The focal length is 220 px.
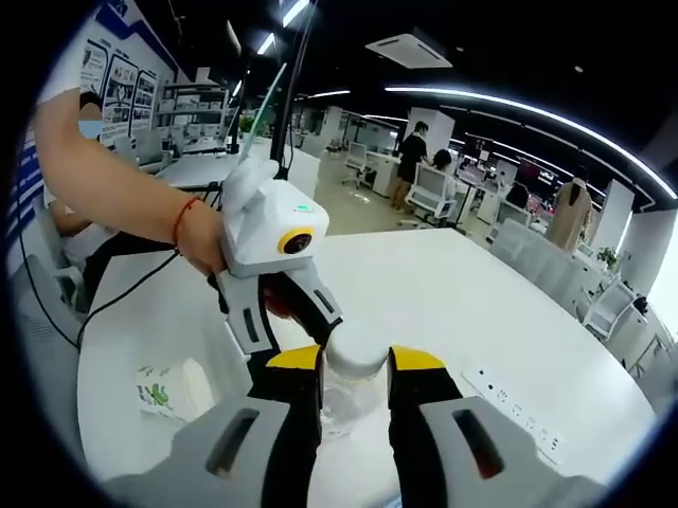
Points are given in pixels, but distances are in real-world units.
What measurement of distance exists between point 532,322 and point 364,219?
258.9 cm

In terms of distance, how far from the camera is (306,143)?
296.9 centimetres

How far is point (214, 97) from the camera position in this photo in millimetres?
3265

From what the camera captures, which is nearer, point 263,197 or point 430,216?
point 263,197

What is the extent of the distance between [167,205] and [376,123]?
5.531 metres

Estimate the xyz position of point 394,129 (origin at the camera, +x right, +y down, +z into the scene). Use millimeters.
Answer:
(1053, -2848, 4826)

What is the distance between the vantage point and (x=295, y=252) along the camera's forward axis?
0.518 feet

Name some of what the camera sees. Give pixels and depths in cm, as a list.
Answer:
- table (466, 307): 43.9 cm
- cap (355, 347): 10.0 cm

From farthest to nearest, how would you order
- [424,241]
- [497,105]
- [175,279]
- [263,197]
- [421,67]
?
[497,105] → [421,67] → [424,241] → [175,279] → [263,197]

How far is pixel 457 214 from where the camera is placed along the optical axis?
10.943 ft

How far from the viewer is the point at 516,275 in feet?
2.164

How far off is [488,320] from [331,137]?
206.19 inches

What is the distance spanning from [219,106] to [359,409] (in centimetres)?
529.9

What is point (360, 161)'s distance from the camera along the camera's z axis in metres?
4.368

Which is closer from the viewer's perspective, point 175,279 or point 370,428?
point 370,428

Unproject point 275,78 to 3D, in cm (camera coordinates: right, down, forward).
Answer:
(-13.7, -30.7, 30.6)

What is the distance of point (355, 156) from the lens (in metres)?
4.411

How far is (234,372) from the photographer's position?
0.709ft
